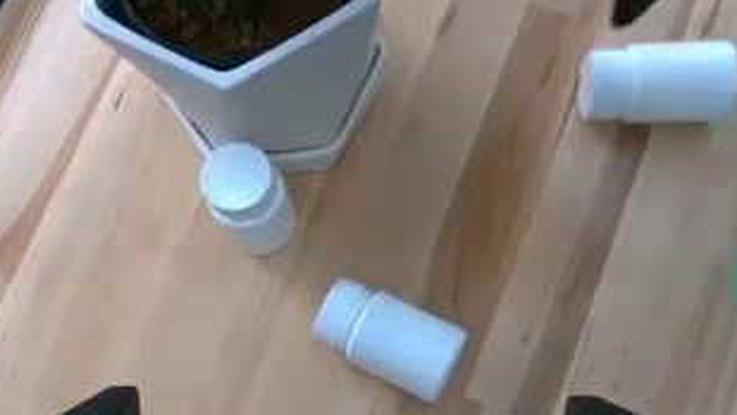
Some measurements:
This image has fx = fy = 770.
The image puts the point at (196, 15) at a depth of 345 mm.
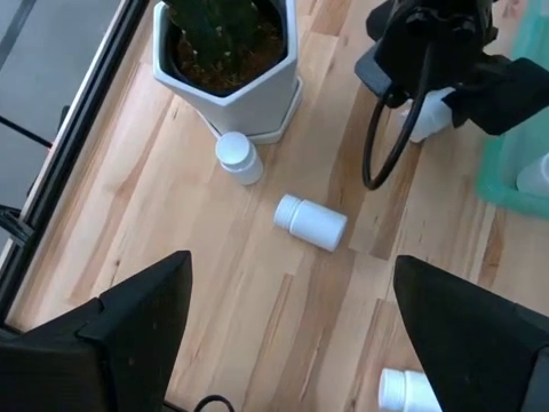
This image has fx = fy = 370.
The image puts the point at (520, 187) at a depth of 386 mm.
